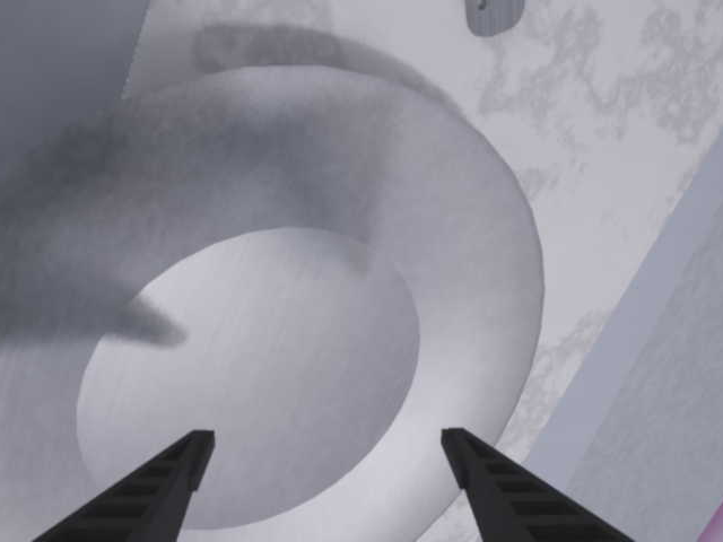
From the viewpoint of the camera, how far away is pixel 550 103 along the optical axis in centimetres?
19.0

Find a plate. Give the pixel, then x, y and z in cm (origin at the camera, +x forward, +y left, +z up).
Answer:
(209,306), at (14.9, 4.7, -1.1)

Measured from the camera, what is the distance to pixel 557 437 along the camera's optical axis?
302 mm

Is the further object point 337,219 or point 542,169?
point 542,169

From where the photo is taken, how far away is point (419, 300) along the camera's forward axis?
192 millimetres

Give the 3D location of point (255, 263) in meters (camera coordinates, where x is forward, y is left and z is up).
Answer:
(0.151, 0.033, 0.002)

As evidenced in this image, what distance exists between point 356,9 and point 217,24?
0.132 feet

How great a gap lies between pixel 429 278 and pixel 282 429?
79mm

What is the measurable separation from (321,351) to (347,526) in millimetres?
92

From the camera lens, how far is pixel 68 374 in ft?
0.440

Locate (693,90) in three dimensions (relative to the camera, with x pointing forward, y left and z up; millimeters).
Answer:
(228, -143, 78)

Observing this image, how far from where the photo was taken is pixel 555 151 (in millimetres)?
202

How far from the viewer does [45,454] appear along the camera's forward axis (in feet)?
0.455

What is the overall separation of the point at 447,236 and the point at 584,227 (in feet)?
0.290

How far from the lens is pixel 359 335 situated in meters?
0.185

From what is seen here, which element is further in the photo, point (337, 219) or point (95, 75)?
point (337, 219)

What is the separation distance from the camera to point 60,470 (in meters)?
0.144

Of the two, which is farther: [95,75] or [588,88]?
[588,88]
